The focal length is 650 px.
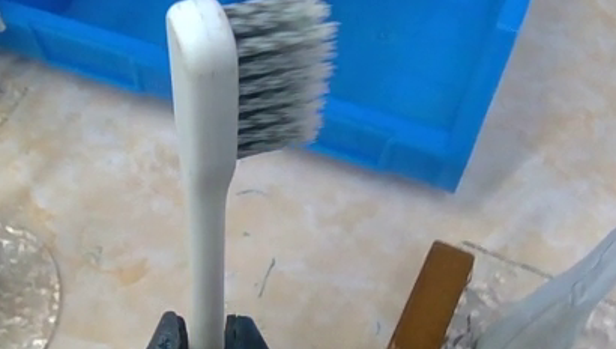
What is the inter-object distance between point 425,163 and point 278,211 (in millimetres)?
89

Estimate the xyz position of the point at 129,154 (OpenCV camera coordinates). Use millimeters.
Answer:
(-112, -13, 400)

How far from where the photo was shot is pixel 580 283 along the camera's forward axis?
17.8 centimetres

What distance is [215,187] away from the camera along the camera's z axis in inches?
3.89

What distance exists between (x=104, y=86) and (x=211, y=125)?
1.185 feet

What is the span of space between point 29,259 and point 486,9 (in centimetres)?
33.6

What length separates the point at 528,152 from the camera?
1.332 ft

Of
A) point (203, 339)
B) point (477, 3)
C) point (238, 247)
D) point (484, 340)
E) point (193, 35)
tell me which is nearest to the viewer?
point (193, 35)

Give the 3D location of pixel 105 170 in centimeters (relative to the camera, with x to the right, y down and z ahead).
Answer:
(-12.6, -0.2, 39.3)

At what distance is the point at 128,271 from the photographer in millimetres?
359

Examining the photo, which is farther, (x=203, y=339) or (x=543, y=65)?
(x=543, y=65)

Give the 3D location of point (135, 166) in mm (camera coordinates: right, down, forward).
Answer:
(-107, -5, 395)

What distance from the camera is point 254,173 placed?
15.54 inches

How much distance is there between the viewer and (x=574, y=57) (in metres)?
0.445

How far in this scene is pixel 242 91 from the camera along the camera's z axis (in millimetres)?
94

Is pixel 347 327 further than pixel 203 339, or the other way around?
pixel 347 327

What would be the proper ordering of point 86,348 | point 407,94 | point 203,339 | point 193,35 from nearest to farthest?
point 193,35
point 203,339
point 86,348
point 407,94

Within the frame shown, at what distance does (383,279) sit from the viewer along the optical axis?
1.184ft

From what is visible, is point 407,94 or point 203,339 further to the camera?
point 407,94

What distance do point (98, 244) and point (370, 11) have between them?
0.240 m

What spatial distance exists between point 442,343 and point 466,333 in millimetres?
14

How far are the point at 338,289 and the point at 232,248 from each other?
2.54 inches

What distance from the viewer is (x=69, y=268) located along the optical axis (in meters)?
0.359
